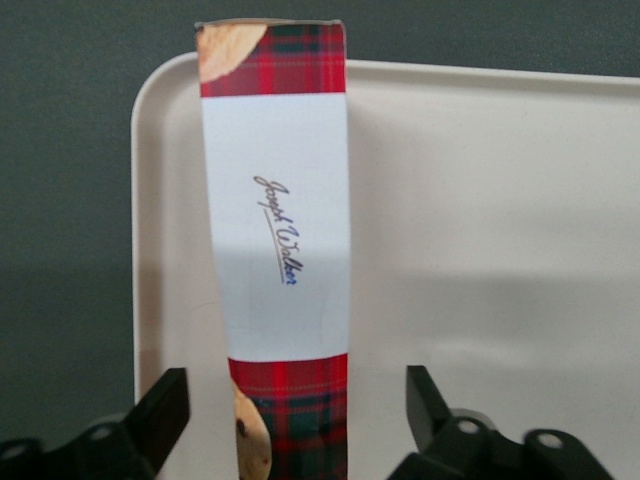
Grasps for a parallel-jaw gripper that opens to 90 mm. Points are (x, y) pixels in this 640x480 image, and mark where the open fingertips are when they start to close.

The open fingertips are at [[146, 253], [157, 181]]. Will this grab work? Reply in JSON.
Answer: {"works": false, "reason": "too_narrow"}

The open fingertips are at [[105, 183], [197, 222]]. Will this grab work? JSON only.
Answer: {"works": true}

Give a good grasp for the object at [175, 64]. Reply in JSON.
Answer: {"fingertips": [[117, 220], [187, 231]]}

